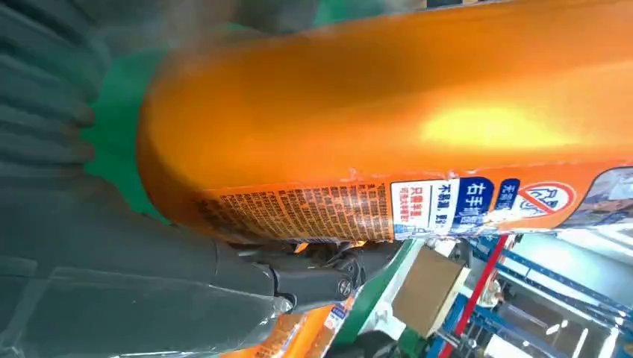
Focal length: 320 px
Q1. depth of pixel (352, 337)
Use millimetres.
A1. 662 mm

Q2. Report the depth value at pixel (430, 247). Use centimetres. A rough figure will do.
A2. 87 cm

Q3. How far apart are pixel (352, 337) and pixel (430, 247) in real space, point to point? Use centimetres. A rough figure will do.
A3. 35 cm

